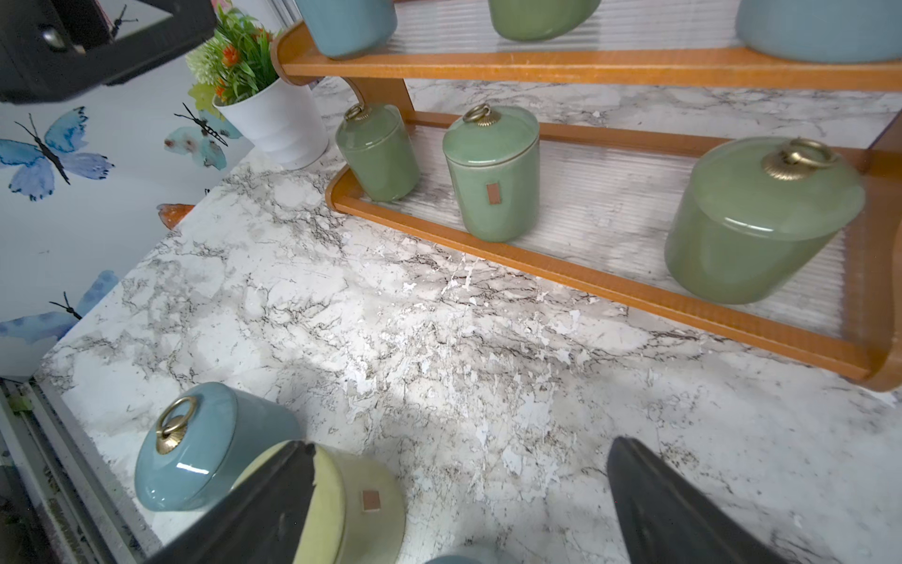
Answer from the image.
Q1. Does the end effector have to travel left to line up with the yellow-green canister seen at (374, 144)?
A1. Yep

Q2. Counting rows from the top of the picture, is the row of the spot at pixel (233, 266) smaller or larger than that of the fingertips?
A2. Smaller

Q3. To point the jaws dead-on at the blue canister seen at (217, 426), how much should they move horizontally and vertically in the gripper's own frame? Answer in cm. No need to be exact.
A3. Left 16 cm and down 9 cm

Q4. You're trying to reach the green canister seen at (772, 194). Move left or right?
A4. Right

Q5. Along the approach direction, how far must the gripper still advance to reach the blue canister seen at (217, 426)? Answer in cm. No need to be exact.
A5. About 8 cm

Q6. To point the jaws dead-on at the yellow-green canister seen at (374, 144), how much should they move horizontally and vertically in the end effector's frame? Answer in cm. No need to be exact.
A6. Left 8 cm and up 6 cm

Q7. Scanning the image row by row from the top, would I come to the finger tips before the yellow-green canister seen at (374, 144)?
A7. Nope

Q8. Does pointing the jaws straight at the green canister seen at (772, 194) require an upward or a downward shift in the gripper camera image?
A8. Up

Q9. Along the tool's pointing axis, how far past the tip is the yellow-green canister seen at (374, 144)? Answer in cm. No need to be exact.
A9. About 28 cm

